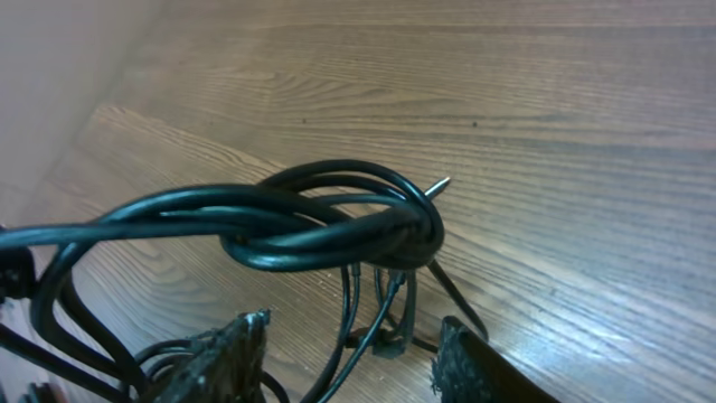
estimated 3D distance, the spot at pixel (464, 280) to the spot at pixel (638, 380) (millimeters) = 116
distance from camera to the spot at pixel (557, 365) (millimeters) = 233
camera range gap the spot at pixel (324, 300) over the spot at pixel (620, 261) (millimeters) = 87
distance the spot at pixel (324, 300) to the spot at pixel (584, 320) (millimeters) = 200
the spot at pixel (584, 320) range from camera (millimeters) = 236
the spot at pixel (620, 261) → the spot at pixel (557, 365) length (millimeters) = 81
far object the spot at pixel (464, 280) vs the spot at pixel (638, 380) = spot at pixel (464, 280)
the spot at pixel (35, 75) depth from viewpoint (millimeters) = 680
